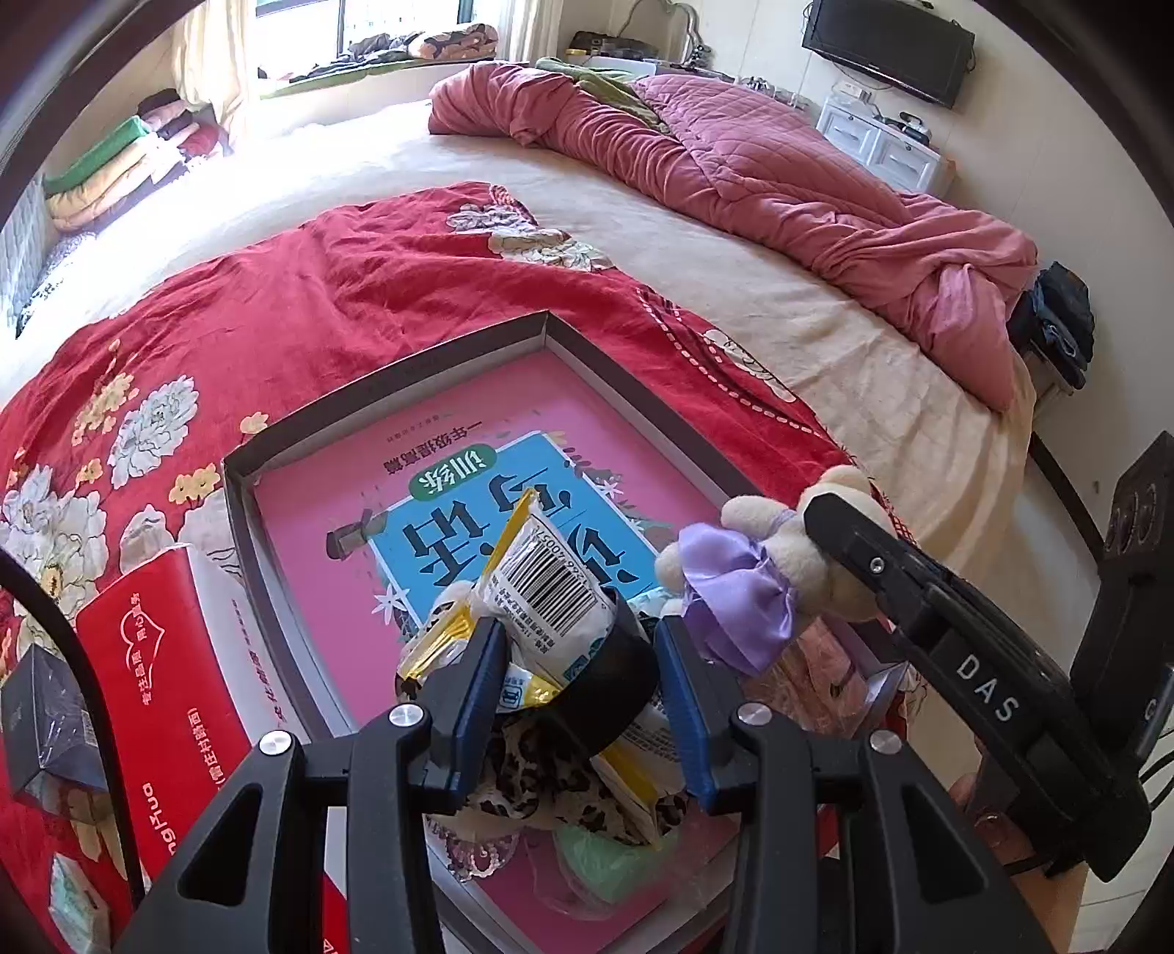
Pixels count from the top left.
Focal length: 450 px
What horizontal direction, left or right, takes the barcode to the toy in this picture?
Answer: right
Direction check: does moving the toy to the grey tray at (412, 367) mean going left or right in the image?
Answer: left
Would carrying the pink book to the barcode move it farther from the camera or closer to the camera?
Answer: closer
